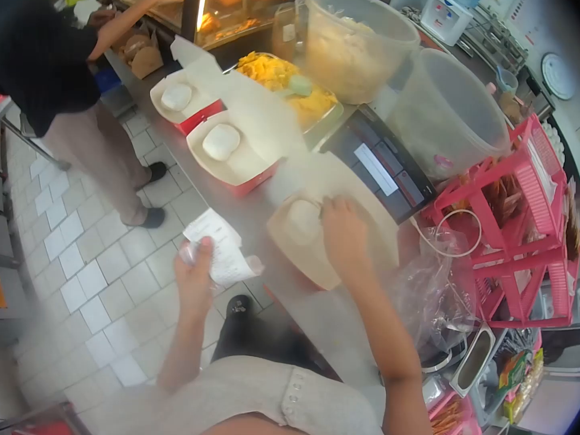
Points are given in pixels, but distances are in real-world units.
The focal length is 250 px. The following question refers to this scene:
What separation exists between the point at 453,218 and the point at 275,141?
0.52 meters

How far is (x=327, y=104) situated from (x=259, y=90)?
0.708 ft

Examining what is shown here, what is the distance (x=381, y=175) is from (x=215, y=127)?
1.260 ft

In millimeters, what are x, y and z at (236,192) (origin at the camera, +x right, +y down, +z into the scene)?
(-113, -55, 515)

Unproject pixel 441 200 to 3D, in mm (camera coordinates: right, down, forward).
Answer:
(357, -40, 496)

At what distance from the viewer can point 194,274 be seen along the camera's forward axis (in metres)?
0.32

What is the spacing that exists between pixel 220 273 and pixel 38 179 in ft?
6.27

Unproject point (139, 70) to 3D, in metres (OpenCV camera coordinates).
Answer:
(-0.417, -0.443, 0.527)

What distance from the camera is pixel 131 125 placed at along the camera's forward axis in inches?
50.17

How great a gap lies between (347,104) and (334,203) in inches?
15.50

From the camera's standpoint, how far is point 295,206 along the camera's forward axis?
50.0 centimetres

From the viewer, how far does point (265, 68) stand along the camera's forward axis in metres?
0.53

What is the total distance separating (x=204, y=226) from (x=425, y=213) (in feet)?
1.75

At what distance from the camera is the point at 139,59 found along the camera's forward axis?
47.8cm

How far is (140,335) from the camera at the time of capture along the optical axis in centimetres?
105.0

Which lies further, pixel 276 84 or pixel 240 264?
pixel 276 84

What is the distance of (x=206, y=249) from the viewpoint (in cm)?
34.3

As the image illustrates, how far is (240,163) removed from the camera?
54.4 cm

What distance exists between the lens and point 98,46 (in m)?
0.35
